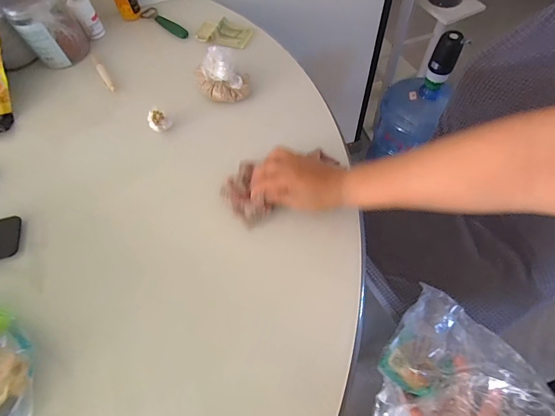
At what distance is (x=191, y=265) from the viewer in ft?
1.723

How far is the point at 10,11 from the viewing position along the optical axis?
0.578m

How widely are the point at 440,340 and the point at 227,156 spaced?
40.1cm

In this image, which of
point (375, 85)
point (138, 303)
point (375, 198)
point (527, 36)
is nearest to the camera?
point (375, 198)

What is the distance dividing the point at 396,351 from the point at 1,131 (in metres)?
0.718

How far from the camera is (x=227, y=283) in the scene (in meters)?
0.527

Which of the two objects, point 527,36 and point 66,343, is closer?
point 66,343

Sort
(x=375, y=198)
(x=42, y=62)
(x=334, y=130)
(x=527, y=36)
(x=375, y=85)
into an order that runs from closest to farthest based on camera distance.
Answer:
(x=375, y=198)
(x=334, y=130)
(x=527, y=36)
(x=42, y=62)
(x=375, y=85)

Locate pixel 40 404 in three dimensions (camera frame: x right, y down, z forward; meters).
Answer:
(-0.258, 0.214, 0.370)

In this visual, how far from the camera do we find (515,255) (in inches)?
27.92

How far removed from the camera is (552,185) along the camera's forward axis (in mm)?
276

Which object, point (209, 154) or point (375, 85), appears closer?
point (209, 154)

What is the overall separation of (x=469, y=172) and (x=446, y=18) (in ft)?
3.006

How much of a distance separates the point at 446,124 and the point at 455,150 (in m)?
0.514

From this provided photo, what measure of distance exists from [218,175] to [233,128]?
8.3 cm

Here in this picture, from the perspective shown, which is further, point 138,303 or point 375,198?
point 138,303

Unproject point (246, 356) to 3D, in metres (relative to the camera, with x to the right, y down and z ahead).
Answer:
(-0.043, 0.210, 0.481)

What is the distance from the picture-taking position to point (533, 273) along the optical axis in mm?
690

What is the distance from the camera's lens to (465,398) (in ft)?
1.267

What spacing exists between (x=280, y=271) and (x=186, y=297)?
14.8 cm

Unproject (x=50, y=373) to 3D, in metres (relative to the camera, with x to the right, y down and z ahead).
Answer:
(-0.266, 0.194, 0.399)

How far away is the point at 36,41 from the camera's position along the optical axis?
0.617m

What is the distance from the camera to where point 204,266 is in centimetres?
52.9
